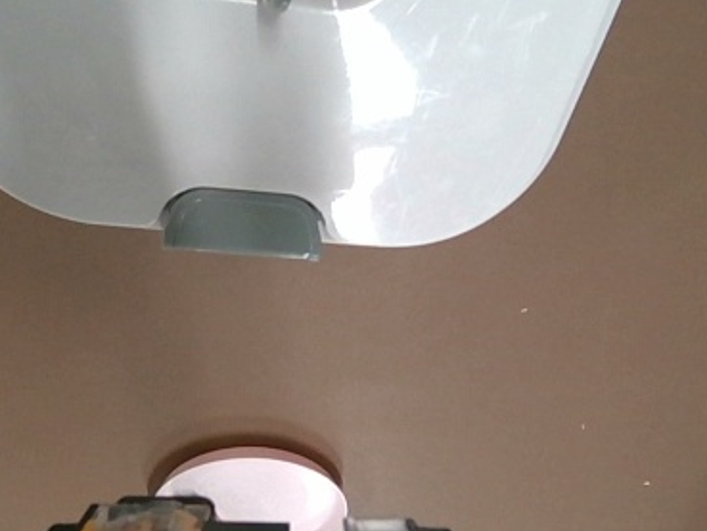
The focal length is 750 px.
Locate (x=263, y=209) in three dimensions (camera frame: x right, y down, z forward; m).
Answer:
(-0.035, -0.021, 0.289)

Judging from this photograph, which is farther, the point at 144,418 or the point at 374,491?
the point at 374,491

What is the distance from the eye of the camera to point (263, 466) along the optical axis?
0.621m

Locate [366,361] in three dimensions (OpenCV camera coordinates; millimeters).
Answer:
(10, 75, 578)

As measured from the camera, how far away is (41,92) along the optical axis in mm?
252

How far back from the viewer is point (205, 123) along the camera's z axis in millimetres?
266

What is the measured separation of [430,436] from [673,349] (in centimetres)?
20.8

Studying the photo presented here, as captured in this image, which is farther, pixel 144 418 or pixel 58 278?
pixel 144 418

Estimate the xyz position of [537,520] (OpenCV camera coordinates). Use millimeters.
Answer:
(186, 260, 757)

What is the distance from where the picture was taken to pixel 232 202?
0.939 feet

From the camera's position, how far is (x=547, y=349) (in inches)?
23.25

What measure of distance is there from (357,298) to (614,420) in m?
0.280

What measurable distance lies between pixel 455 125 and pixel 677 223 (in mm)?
303

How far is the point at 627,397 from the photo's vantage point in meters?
0.641

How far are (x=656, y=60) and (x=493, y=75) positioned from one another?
0.217 meters

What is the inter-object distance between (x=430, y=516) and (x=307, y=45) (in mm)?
586

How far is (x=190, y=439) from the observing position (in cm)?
62.1

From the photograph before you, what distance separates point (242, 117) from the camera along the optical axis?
267 mm

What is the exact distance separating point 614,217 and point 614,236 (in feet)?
0.054

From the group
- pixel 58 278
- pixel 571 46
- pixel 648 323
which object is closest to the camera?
pixel 571 46

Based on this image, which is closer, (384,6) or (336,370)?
(384,6)

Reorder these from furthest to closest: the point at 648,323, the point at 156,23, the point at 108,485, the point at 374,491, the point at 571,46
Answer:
the point at 374,491, the point at 108,485, the point at 648,323, the point at 571,46, the point at 156,23

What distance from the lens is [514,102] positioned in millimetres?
276
